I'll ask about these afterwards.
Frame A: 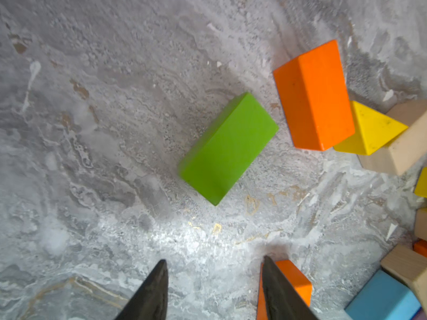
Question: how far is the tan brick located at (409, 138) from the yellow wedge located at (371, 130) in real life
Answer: 3.8 cm

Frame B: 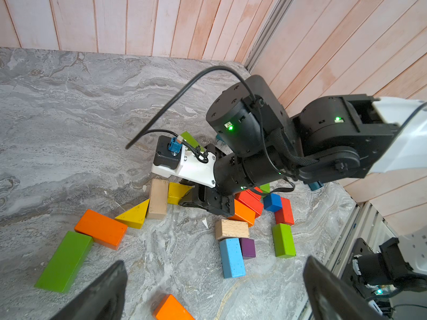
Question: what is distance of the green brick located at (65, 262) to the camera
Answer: 21.6 cm

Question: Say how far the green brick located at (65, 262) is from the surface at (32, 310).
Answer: 5.7 cm

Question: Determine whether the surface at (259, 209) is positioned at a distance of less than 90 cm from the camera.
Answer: yes

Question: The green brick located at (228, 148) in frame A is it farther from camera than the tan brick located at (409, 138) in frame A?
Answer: no

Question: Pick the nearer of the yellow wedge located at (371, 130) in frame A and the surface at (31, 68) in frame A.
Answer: the surface at (31, 68) in frame A

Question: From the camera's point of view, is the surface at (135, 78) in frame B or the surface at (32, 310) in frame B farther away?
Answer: the surface at (135, 78) in frame B

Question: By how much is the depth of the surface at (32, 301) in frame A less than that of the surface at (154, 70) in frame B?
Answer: 39.7 cm

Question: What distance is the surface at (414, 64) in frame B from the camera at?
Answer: 50.7 cm

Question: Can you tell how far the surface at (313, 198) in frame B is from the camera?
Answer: 52.0 cm

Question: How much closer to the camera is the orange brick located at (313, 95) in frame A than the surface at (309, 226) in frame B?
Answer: 34.7 cm

